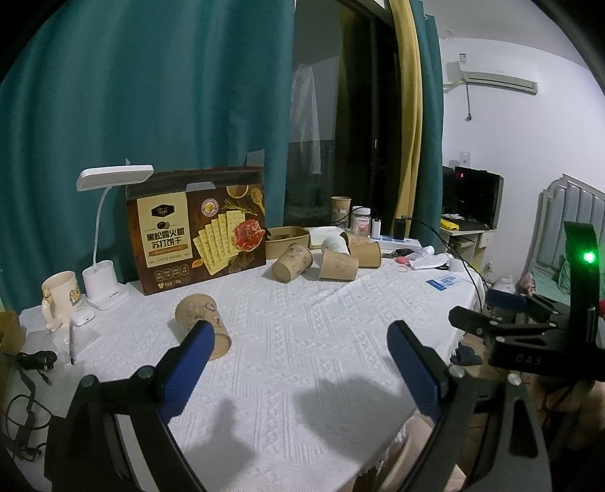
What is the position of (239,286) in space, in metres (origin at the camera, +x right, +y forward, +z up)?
(-0.137, 0.506, -0.064)

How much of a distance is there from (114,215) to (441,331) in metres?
0.765

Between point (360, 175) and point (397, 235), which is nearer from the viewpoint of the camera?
point (397, 235)

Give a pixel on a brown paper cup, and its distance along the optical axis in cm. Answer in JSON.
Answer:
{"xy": [198, 308], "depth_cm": 30.8}

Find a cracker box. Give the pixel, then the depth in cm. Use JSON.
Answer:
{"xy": [197, 231], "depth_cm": 47.3}

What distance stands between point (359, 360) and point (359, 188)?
1173mm

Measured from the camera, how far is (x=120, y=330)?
1.029 feet

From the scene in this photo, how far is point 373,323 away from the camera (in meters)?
0.390

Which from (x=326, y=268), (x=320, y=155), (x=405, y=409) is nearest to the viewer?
(x=405, y=409)

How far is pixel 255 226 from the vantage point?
56.5 cm

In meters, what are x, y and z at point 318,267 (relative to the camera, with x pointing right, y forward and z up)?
(0.047, 0.608, -0.025)

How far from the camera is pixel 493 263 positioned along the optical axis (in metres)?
1.580

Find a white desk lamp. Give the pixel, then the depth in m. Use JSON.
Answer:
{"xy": [102, 281], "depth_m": 0.370}

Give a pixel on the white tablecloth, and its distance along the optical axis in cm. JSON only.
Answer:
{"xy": [303, 333], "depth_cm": 36.8}

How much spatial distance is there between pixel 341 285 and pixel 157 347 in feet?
1.300

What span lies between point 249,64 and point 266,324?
2.142ft

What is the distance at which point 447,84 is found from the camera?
4.738 feet

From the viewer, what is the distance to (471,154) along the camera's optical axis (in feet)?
4.954

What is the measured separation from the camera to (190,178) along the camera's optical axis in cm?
42.8

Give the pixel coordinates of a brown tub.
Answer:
(287, 240)

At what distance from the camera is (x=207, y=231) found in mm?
489

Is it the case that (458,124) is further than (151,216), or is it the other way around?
(458,124)

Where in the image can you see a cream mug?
[61, 299]
